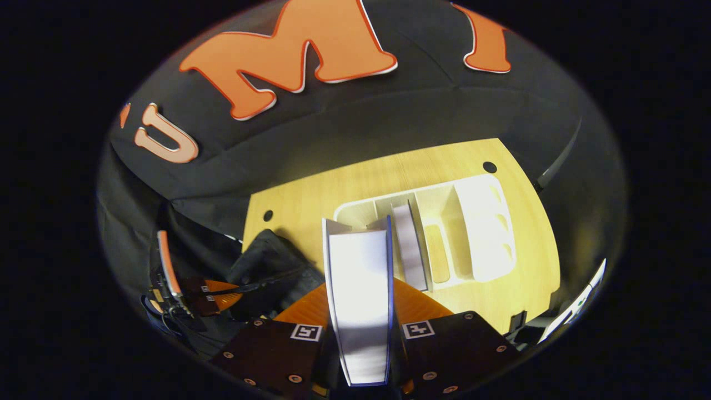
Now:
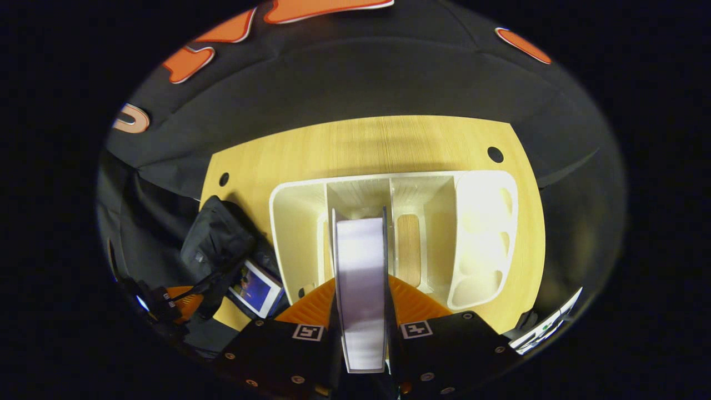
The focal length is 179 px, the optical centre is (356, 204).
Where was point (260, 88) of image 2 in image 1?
[305, 137]
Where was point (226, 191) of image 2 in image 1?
[273, 226]
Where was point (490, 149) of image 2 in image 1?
[485, 163]
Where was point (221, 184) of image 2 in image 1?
[265, 220]
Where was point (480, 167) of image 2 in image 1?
[479, 179]
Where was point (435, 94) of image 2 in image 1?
[432, 129]
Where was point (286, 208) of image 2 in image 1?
[343, 225]
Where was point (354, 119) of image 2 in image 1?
[375, 158]
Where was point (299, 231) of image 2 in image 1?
hidden
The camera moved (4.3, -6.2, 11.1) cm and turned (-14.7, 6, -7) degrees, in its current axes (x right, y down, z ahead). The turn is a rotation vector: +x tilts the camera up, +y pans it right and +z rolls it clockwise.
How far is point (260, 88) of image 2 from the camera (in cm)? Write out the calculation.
Same point in image 1: (305, 137)
Lens distortion: too large to triangulate
Depth by eye ~ 24.0 cm
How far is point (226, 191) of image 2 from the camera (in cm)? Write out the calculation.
Same point in image 1: (273, 226)
Lens distortion: too large to triangulate
Depth by eye ~ 47.6 cm
